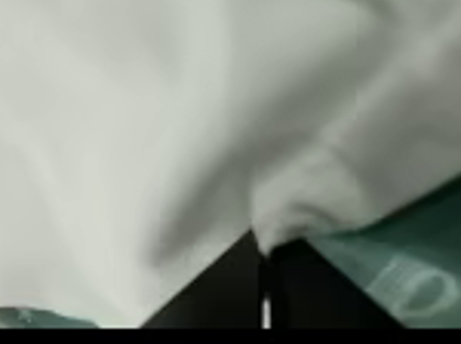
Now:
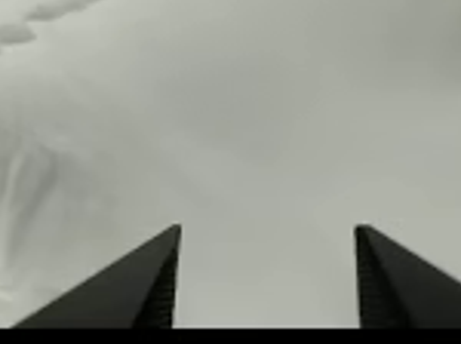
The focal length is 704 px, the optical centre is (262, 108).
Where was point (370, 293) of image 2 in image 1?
on the gripper
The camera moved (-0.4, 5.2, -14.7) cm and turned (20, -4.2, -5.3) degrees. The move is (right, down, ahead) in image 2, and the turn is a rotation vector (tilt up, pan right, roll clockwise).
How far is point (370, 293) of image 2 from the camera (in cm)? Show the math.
Match in image 1: it moves with the camera, so can't triangulate
Depth ≈ 17.9 cm
